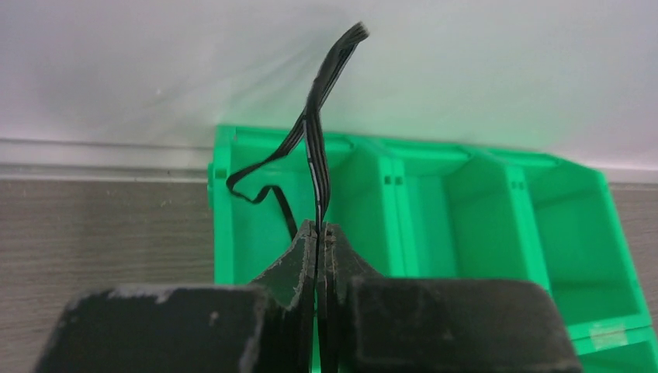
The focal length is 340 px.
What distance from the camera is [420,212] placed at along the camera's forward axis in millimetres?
330

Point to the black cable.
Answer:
[313,140]

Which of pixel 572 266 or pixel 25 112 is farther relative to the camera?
pixel 572 266

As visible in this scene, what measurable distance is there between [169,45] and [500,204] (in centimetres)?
27.0

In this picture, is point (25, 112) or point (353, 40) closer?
point (353, 40)

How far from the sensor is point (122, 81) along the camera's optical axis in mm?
197

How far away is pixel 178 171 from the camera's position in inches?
10.78

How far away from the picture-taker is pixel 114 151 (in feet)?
0.871

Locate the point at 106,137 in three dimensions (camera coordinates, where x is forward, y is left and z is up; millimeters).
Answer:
(257, 172, 39)

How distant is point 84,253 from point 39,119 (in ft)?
0.317

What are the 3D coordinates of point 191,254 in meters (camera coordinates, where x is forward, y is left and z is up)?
(0.255, 0.105, -0.051)

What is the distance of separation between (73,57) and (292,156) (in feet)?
0.498

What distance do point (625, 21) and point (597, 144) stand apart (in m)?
0.238

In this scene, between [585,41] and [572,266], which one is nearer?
[585,41]

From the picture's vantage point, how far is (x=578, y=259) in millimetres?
336

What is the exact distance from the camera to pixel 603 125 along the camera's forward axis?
32.4 cm

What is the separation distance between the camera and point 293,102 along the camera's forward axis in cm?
23.5

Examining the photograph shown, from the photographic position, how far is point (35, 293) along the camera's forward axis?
0.217 metres
